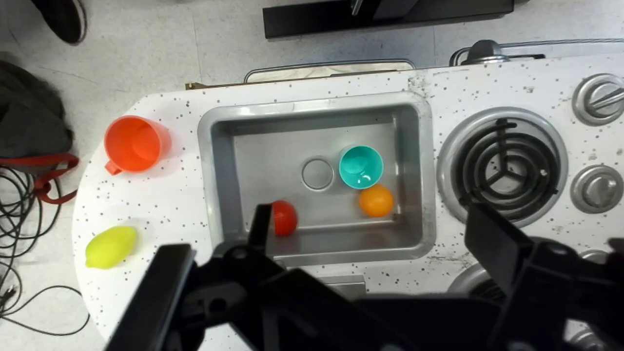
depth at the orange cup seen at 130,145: 38.8 centimetres.
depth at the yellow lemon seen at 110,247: 38.2 centimetres.
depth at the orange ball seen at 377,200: 41.9 centimetres.
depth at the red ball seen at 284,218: 43.2 centimetres.
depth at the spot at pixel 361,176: 40.0 centimetres.
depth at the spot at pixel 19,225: 98.9 centimetres.
